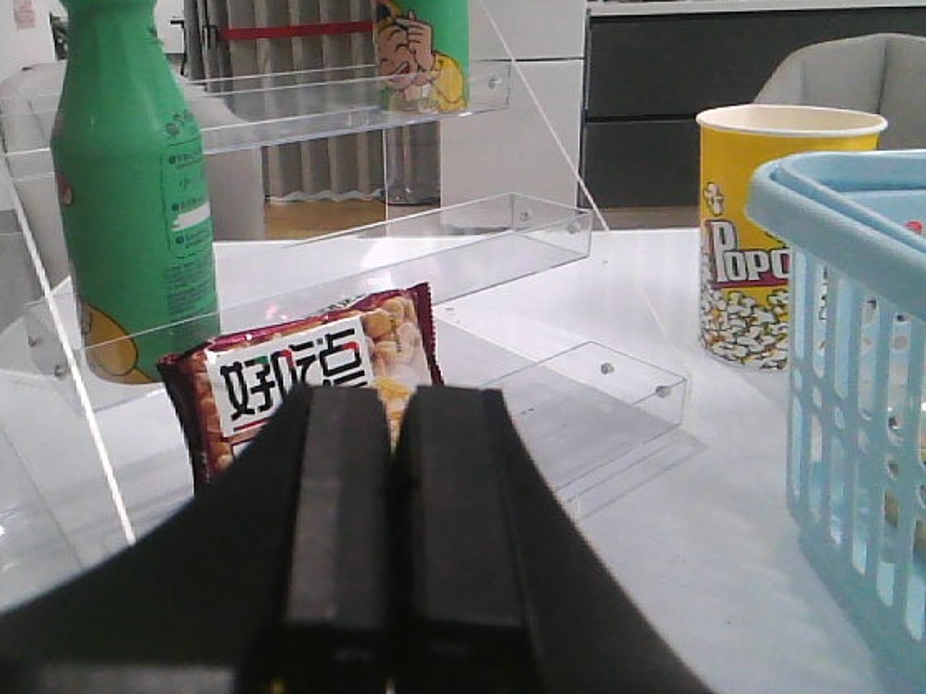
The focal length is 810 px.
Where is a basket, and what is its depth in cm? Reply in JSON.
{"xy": [862, 380], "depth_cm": 32.6}
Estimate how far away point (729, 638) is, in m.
0.356
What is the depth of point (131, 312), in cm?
37.1
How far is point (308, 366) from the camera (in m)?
0.373
